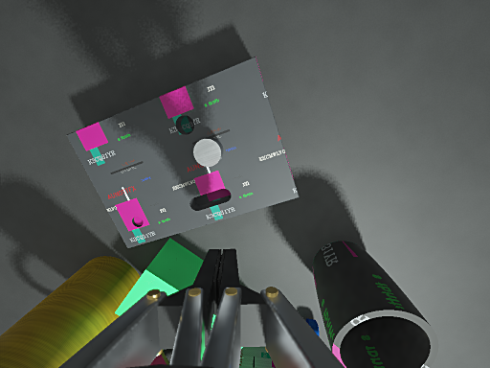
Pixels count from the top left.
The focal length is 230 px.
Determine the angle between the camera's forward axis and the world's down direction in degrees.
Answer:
17
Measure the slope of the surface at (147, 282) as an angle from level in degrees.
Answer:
0
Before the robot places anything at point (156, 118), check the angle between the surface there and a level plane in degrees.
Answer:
0
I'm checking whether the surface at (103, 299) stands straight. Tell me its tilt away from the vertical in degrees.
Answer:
0
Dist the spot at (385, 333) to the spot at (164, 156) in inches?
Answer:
8
